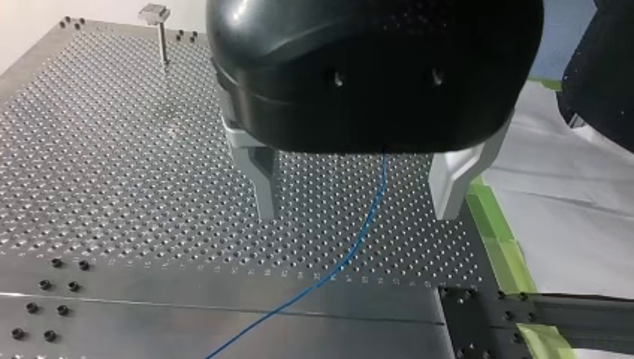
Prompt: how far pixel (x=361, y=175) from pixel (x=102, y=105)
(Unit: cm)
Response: About 44.8 centimetres

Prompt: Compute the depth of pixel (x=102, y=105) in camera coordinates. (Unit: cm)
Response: About 76.4 centimetres

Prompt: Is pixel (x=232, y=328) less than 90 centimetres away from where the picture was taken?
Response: Yes

